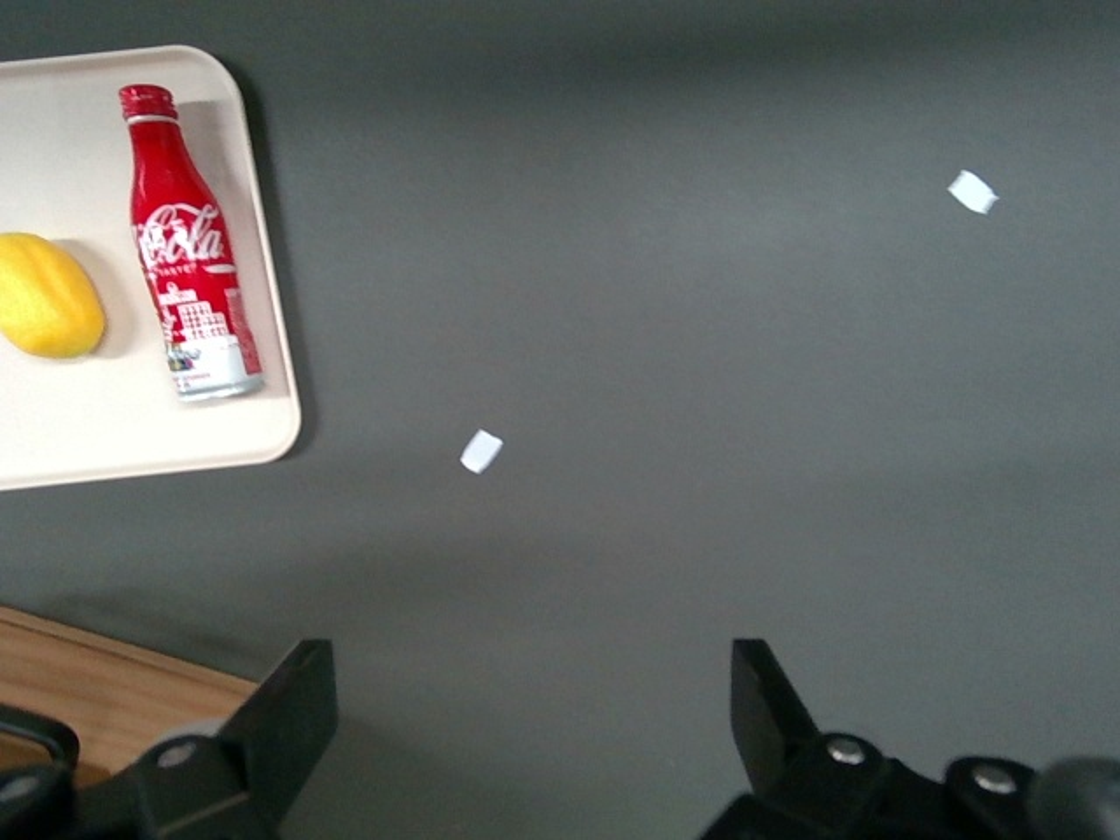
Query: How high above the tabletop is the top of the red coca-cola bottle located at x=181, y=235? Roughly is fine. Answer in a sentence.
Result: The top of the red coca-cola bottle located at x=181, y=235 is 5 cm above the tabletop.
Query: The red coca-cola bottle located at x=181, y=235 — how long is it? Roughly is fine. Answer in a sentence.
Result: Along its longest axis, the red coca-cola bottle located at x=181, y=235 measures 19 cm.
